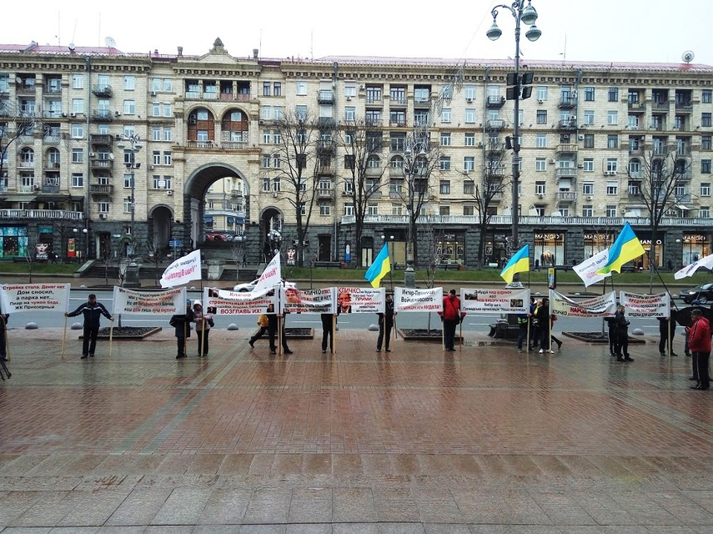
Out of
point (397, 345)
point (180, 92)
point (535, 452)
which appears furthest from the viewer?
point (180, 92)

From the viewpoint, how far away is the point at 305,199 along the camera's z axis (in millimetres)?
55438

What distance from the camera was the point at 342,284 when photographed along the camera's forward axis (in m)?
40.3

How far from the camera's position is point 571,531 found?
194 inches

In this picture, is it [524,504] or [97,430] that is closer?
[524,504]

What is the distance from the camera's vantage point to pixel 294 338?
17125 millimetres

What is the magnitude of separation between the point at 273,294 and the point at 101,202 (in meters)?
47.2

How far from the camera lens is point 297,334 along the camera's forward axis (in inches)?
696

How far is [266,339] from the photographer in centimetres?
1703

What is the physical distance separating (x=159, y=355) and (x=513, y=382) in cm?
896

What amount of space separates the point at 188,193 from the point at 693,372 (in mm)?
51278

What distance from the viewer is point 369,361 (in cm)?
1334

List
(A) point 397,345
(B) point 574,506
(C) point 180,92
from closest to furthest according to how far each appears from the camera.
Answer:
(B) point 574,506 < (A) point 397,345 < (C) point 180,92

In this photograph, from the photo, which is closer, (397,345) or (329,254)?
(397,345)

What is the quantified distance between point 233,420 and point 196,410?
0.87 meters

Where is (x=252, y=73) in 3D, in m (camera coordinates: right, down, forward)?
(-10.87, -20.13, 55.16)

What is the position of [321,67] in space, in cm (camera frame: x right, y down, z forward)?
(-366, -2085, 5522)

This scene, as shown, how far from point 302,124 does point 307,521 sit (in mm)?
47087

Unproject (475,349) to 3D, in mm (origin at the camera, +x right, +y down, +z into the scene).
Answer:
(3534, 2434, 15672)

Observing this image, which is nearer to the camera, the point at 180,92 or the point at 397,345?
the point at 397,345

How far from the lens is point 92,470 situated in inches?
245

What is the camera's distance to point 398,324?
22.1 metres

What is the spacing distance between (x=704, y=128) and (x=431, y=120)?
29.8 m
